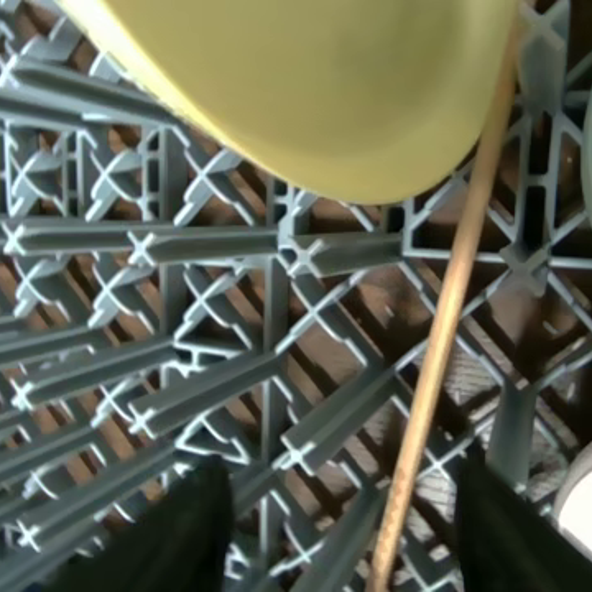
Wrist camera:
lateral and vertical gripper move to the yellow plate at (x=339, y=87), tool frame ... 2 millimetres right, 62 millimetres up.
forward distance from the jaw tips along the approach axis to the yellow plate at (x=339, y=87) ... 52 millimetres.
